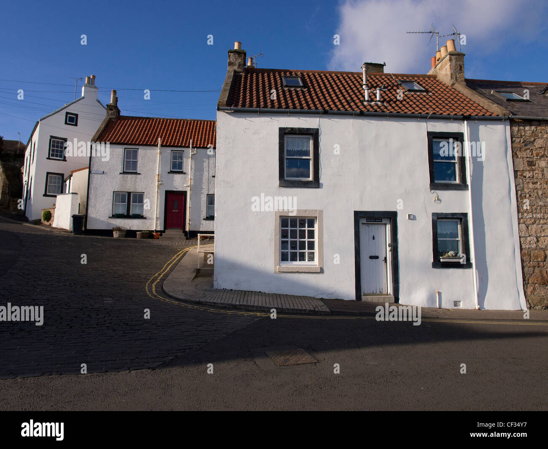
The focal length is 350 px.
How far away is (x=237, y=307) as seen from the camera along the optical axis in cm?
938

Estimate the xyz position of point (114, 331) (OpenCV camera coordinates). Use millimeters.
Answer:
(-3070, 2052, 6820)

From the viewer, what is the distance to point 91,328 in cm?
692

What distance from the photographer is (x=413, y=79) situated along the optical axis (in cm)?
1570

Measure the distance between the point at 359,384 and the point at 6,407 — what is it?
13.8 feet

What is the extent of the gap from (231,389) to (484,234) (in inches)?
423

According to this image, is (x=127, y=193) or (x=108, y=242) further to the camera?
(x=127, y=193)

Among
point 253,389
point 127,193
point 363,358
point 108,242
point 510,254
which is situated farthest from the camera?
point 127,193

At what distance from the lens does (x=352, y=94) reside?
13.8 metres

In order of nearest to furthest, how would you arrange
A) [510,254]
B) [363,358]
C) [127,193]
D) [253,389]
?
1. [253,389]
2. [363,358]
3. [510,254]
4. [127,193]

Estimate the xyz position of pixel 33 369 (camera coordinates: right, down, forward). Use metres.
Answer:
(-3.39, 2.04, 5.01)

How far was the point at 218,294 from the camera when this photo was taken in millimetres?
10477

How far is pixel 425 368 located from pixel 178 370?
3752mm

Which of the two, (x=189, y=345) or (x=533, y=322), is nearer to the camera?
(x=189, y=345)

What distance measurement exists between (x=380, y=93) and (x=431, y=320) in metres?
8.85

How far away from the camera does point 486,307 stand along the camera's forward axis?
456 inches

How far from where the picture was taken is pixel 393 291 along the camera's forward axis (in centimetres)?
1147

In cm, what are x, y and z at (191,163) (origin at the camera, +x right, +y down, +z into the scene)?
(-559, -413, 2394)

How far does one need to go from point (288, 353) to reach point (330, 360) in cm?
72

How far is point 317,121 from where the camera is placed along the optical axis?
39.6ft

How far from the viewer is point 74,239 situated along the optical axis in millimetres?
19156

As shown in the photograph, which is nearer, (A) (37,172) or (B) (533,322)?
(B) (533,322)

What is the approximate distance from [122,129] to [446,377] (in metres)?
25.5
